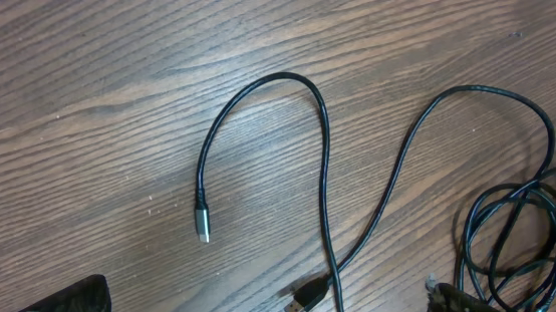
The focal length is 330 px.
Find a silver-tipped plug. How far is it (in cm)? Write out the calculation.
Position in the image: (203, 224)
Opposite edges: (201, 208), (204, 242)
Size in pixels = √((204 − 201)² + (242 − 208)²) = 34 px
Physical size ≈ 2.8 cm
Distance from the camera = focal length × physical size ÷ size in pixels = 330 × 2.8 ÷ 34 = 27.2 cm
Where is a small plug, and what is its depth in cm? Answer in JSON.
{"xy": [309, 294], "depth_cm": 27.4}
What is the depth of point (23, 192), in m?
0.237
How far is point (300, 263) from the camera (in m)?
0.275
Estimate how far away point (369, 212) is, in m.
0.283
